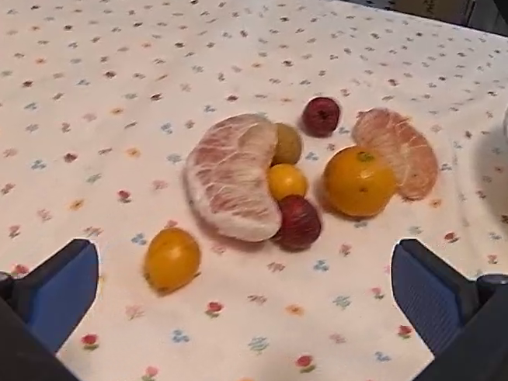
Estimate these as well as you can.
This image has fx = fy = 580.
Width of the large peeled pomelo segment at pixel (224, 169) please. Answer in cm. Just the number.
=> 4
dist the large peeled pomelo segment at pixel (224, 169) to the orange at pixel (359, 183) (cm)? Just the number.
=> 7
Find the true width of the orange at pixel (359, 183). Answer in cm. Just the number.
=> 4
